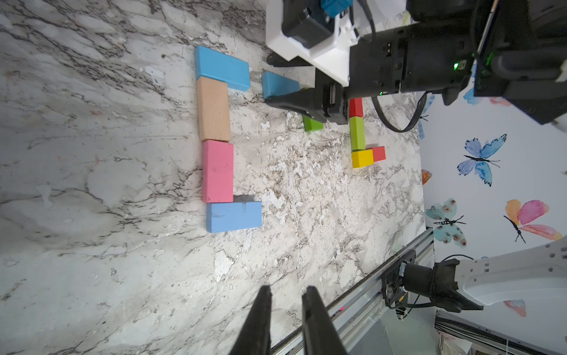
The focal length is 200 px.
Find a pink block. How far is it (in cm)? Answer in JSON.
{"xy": [217, 170], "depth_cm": 20.6}
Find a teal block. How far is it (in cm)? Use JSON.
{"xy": [278, 85], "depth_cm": 26.6}
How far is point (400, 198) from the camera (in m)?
0.55
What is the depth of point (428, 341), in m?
0.63
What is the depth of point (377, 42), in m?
0.18
